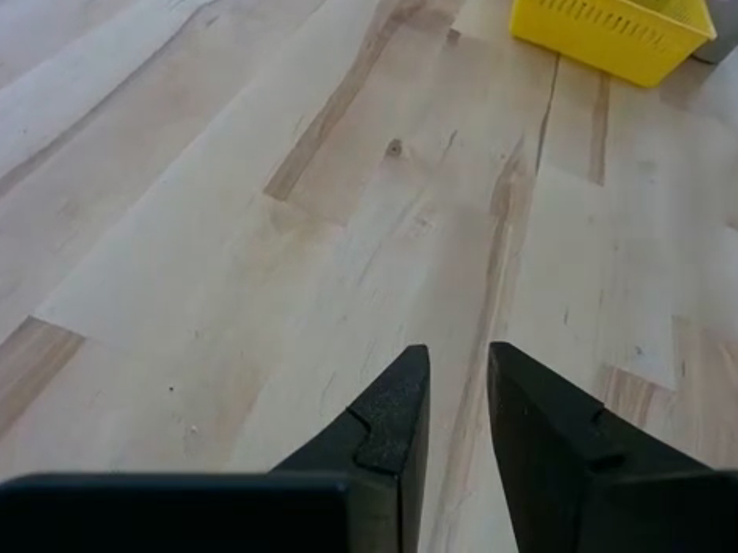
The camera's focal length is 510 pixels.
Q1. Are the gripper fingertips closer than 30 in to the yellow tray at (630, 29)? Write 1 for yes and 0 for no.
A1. 1

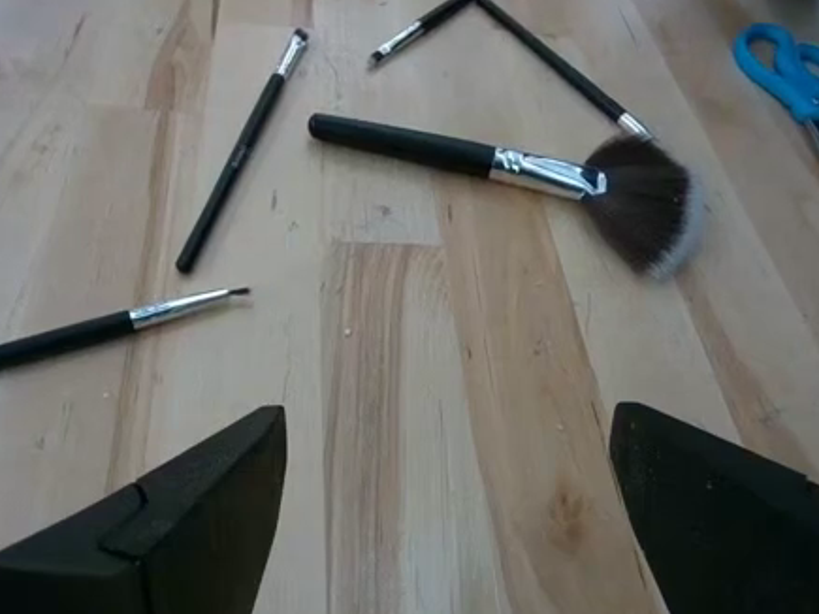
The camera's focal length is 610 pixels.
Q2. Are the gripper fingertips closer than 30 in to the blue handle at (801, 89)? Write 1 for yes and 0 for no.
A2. 1

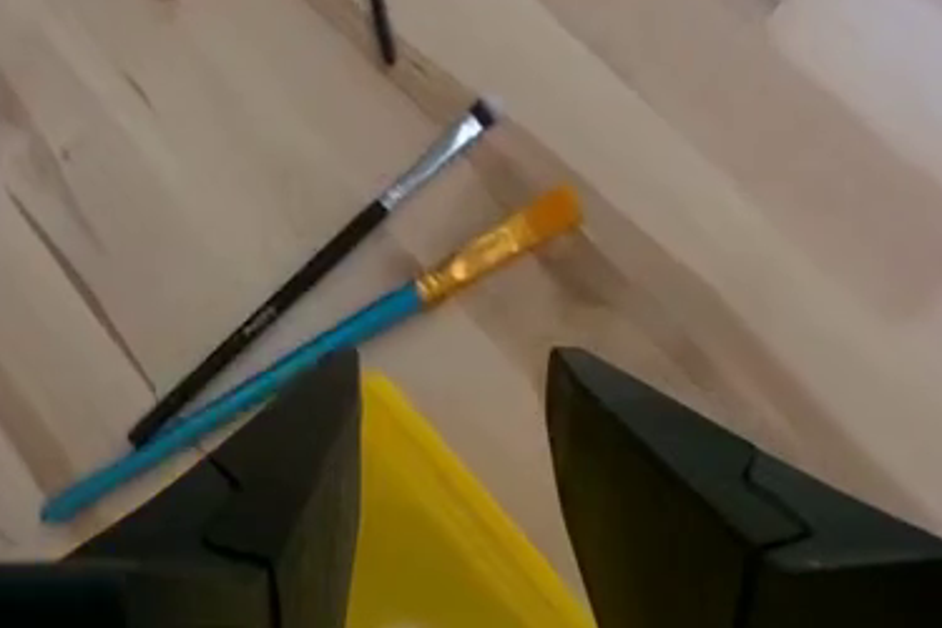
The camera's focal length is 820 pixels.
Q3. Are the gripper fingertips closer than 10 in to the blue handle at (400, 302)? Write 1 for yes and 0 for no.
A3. 1

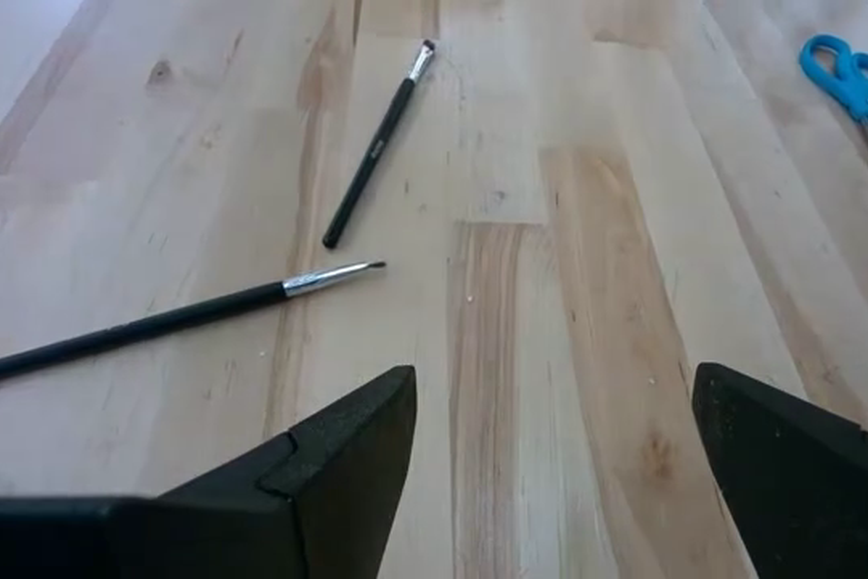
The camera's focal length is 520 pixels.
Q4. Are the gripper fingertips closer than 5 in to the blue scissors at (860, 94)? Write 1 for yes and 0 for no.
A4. 0

